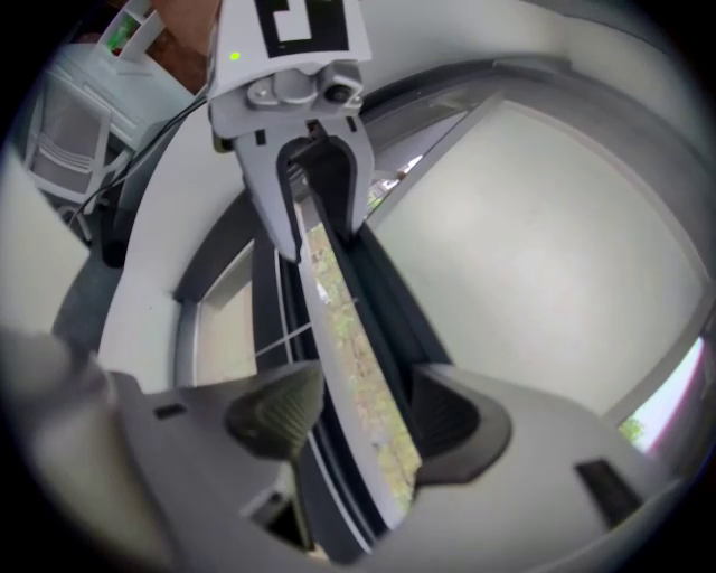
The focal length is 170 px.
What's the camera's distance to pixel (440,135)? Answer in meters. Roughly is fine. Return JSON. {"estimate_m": 0.41}
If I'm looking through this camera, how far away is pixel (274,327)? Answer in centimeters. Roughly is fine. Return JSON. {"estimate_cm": 17}
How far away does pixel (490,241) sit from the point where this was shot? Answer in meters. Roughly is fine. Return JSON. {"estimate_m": 0.32}
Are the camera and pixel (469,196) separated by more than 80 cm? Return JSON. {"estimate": false}
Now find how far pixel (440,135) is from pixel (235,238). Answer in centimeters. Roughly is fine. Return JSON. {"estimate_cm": 73}
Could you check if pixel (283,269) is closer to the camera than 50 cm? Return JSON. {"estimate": true}
